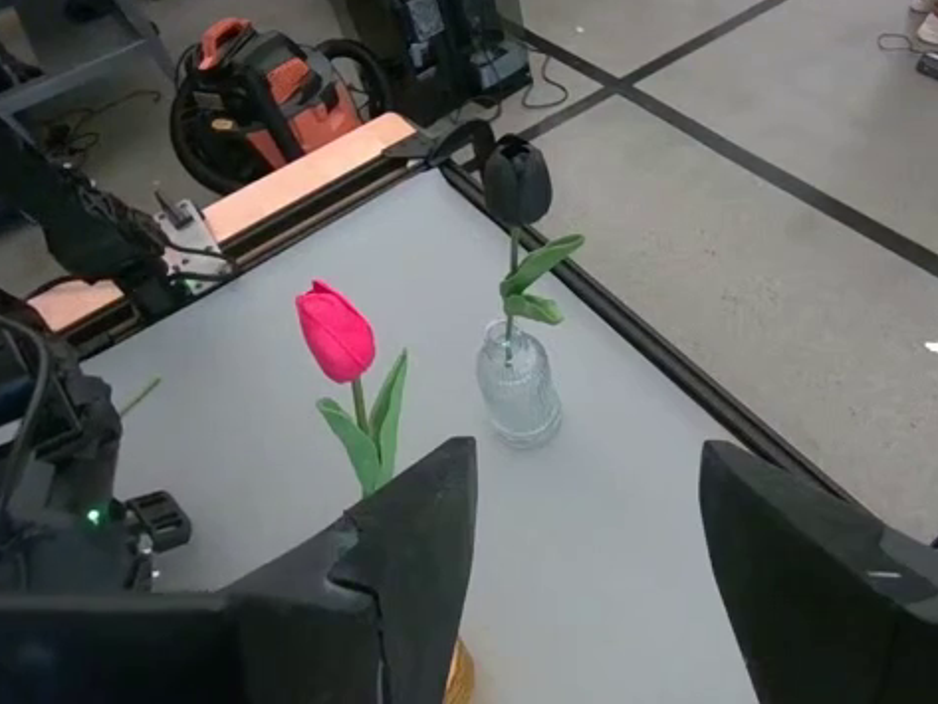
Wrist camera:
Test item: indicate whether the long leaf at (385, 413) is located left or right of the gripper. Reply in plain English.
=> To grasp the long leaf at (385, 413), the jaws have to slide left.
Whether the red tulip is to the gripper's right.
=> no
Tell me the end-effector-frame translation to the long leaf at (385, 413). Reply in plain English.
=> The TCP reaches the long leaf at (385, 413) after a tool-frame translation of 0.082 m to the left, 0.082 m down and 0.185 m forward.
